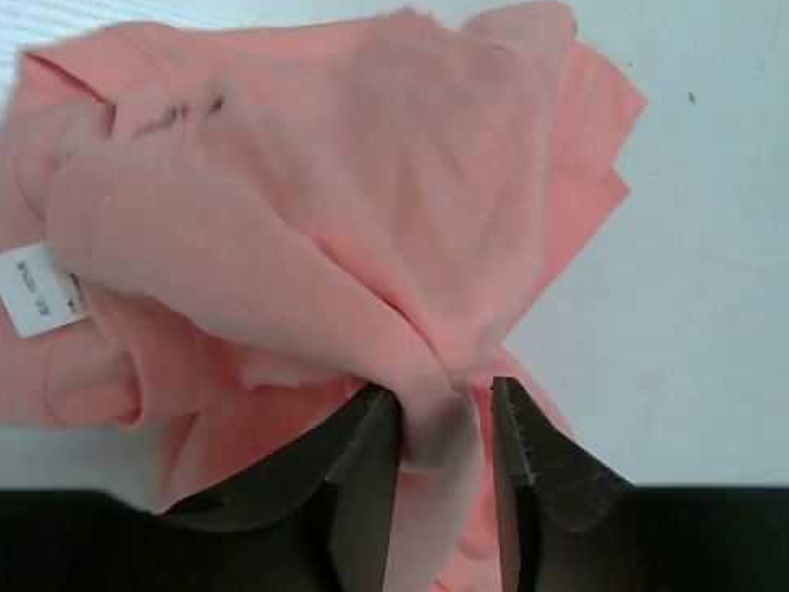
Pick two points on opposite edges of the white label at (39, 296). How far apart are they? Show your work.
True size ≈ 2.8 cm
Endpoints: (22, 248), (51, 330)
Size in pixels = √((51 - 22)² + (330 - 248)²) = 87 px
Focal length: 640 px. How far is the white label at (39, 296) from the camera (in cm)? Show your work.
Distance = focal length · true size / size in pixels = 640 · 2.8 / 87 = 20.6 cm
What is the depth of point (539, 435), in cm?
10.3
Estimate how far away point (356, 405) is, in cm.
12.0
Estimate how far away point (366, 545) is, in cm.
10.1
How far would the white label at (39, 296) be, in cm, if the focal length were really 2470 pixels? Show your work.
Distance = focal length · true size / size in pixels = 2470 · 2.8 / 87 = 79.5 cm
